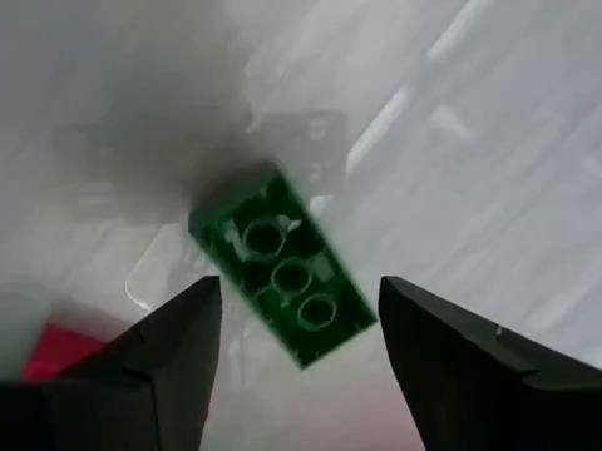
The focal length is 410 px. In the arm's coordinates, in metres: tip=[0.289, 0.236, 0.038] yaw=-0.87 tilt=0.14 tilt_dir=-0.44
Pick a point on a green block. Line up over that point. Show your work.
Green block: pixel (255, 231)
Going straight down, the gripper lands at: (290, 274)
Error right in the picture ≈ -0.010 m
Error up in the picture ≈ 0.014 m
Picture right, in the arm's axes = (cos(yaw), sin(yaw)) = (cos(-0.87), sin(-0.87)) = (0.645, -0.764)
Picture up, in the arm's axes = (-sin(yaw), cos(yaw)) = (0.764, 0.645)
Move = error right × picture right + error up × picture up = -0.010 × (0.645, -0.764) + 0.014 × (0.764, 0.645) = (0.004, 0.017) m
Goal = tip + move = (0.289, 0.236) + (0.004, 0.017) = (0.293, 0.253) m
Length of the move = √(0.004² + 0.017²) = 0.017 m
Lined up to begin with (within 0.02 m)? 0.017 < 0.02, so yes
